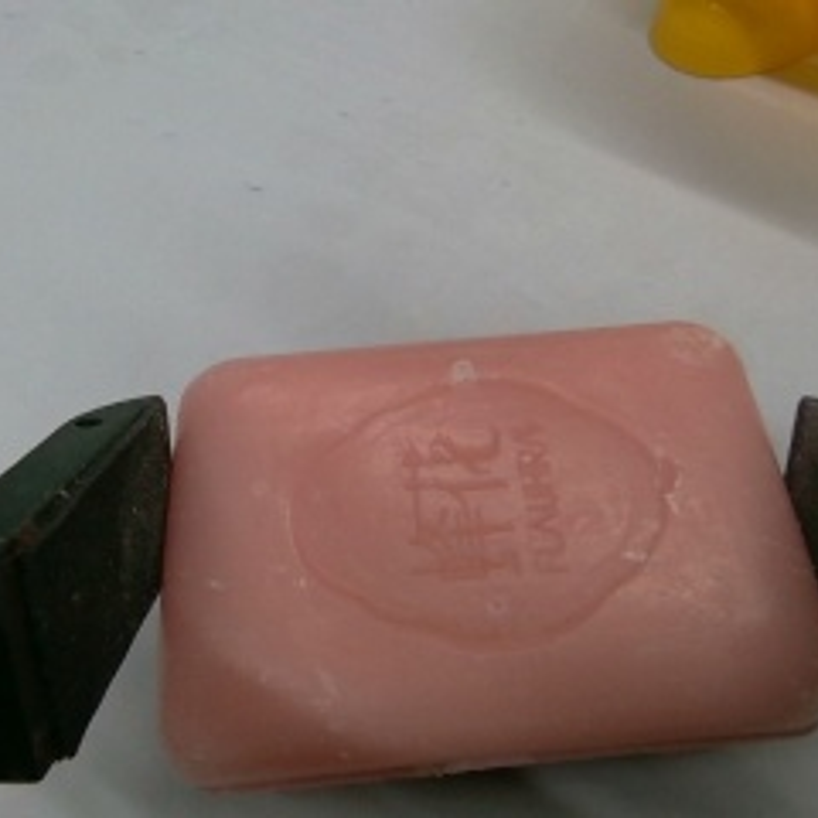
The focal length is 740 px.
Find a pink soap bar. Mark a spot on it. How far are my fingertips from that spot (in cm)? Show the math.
Where the fingertips would meet: pixel (473, 451), depth ≈ 11.2 cm
Pink soap bar: pixel (492, 584), depth ≈ 7.3 cm
Ahead = object depth − fingertip depth = 7.3 − 11.2 = -3.9 cm
Right of the fingertips ≈ -0.1 cm
Down from the fingertips ≈ 1.1 cm
Distance = √(ahead² + right² + down²) = √((-3.9)² + (-0.1)² + 1.1²) = 4.1 cm
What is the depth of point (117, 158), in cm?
15.5
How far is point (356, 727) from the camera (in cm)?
7.0
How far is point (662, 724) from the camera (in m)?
0.07
